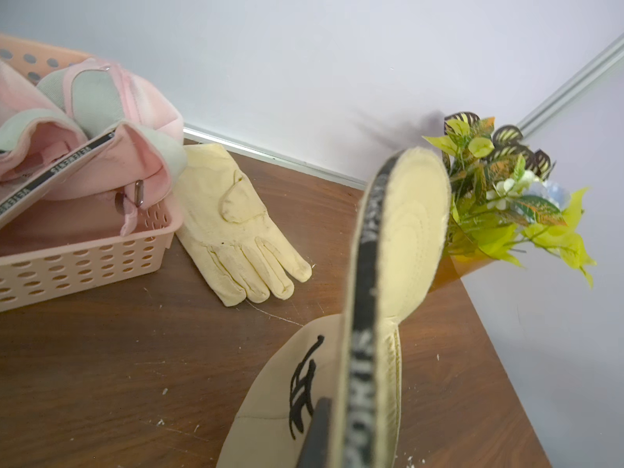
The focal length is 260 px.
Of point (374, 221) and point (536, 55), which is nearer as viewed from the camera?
point (374, 221)

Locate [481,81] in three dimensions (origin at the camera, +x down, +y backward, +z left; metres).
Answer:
(-0.248, -0.457, -0.300)

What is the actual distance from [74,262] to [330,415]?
0.229 meters

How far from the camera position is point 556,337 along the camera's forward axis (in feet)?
1.575

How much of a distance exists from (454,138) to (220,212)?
0.343 m

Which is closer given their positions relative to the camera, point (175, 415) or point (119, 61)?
point (175, 415)

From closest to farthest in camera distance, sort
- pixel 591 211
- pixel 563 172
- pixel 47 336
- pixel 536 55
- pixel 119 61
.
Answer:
pixel 47 336 < pixel 119 61 < pixel 536 55 < pixel 591 211 < pixel 563 172

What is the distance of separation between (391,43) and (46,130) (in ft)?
1.306

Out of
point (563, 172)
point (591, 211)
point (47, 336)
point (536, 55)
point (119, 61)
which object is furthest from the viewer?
point (563, 172)

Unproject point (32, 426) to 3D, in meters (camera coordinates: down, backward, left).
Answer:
(0.128, -0.194, 0.198)

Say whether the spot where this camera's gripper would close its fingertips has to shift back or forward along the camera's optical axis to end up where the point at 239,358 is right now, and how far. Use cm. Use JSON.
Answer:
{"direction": "forward", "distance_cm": 19.4}

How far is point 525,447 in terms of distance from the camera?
0.435 meters

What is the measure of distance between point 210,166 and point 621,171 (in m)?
0.710

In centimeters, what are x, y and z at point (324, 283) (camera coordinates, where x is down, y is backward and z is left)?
(7.4, -40.1, -2.1)

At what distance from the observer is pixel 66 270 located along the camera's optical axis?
0.212 metres

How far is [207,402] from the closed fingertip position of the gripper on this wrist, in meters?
0.213

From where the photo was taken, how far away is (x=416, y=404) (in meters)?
0.365

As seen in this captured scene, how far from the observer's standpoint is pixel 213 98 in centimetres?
41.1

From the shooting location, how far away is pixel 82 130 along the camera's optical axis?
0.230 meters

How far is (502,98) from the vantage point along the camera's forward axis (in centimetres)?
49.2

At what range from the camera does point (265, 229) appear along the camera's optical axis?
383mm

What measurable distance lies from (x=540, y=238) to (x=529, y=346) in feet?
1.068

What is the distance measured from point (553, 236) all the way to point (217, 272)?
431 mm

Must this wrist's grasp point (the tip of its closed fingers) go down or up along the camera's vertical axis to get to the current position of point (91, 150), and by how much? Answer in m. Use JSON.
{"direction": "up", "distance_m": 0.112}

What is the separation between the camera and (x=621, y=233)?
1.414ft

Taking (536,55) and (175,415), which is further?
(536,55)

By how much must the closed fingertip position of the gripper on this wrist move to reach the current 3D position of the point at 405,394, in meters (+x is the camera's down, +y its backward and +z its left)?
(0.166, -0.276, -0.133)
